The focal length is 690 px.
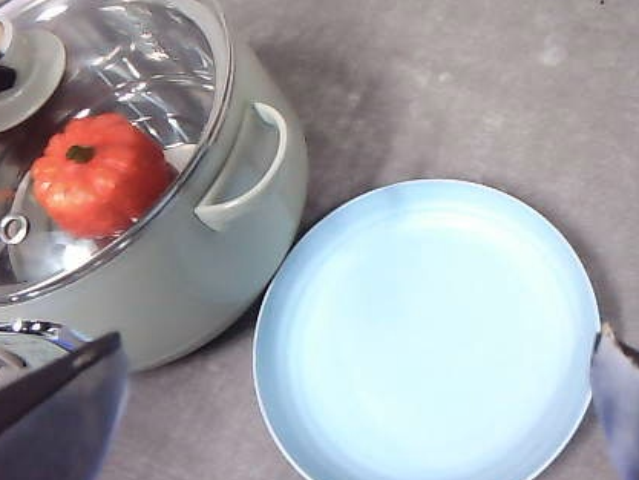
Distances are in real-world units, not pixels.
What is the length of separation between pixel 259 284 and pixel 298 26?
0.247 meters

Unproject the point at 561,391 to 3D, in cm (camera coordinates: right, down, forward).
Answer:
(12.9, 8.1, 36.6)

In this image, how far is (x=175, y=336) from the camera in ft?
1.346

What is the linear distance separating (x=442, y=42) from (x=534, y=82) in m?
0.081

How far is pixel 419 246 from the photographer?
437 mm

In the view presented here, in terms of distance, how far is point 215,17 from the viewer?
0.400m

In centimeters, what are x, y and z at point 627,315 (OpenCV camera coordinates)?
(17.2, 4.2, 37.9)

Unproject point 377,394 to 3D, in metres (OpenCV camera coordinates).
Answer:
(0.034, 0.090, 0.405)

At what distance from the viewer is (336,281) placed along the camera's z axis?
44.5 cm

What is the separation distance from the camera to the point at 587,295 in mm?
368

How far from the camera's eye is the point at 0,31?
36.2 cm

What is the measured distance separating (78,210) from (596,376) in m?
0.353

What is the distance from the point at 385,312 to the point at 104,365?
317 mm

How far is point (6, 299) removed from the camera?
0.358 meters

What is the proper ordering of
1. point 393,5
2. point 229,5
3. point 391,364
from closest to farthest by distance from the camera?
point 391,364 → point 393,5 → point 229,5

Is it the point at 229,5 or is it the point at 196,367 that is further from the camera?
the point at 229,5

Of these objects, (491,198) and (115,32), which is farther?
(115,32)

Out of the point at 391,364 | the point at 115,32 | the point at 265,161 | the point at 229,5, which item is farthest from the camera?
the point at 229,5

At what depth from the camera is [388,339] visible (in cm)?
41.8

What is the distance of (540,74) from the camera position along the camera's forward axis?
18.41 inches

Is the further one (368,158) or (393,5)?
(393,5)

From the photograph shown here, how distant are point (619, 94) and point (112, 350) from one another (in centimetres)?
40.9

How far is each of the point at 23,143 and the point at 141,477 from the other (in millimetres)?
234
